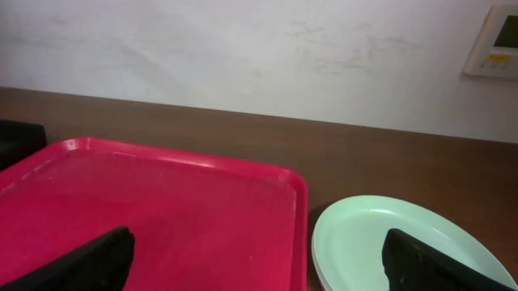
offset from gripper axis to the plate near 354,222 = 5 in right, then 6 in down.
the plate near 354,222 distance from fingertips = 11 in.
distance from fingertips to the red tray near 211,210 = 10 in.
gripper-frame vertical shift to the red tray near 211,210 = 6 in down.
